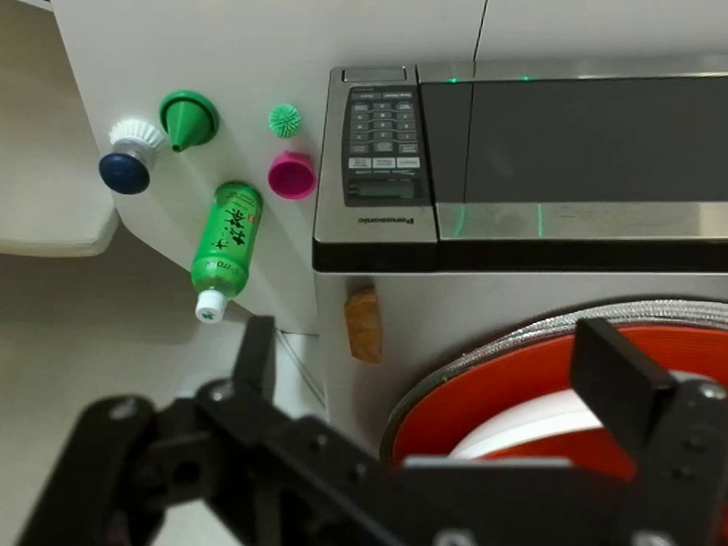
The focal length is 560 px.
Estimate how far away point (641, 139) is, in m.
0.46
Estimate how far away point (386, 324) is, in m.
0.44
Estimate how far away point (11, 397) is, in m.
0.88
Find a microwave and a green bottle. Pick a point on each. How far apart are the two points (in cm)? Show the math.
Microwave: at (632, 139), depth ≈ 45.5 cm
Green bottle: at (227, 238), depth ≈ 65.9 cm
Offset in the image plane ≈ 37.2 cm
Depth offset = 65.9 - 45.5 = 20.4 cm
Total distance = √(offset in the image plane² + depth offset²) = √(37.2² + 20.4²) = 42.4 cm
